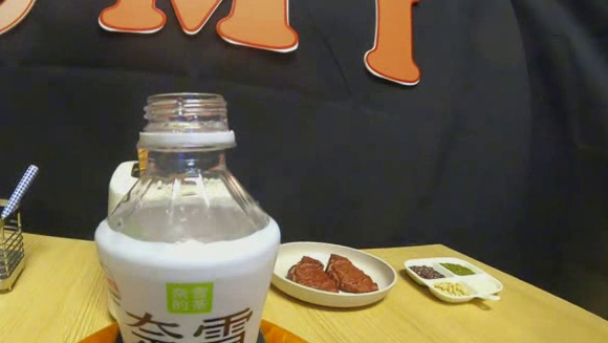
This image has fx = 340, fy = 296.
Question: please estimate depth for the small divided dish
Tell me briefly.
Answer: Its depth is about 0.500 meters.

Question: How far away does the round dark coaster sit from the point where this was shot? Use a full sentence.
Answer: I can't find the round dark coaster in this picture.

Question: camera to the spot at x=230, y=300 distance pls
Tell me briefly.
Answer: Approximately 0.088 meters.

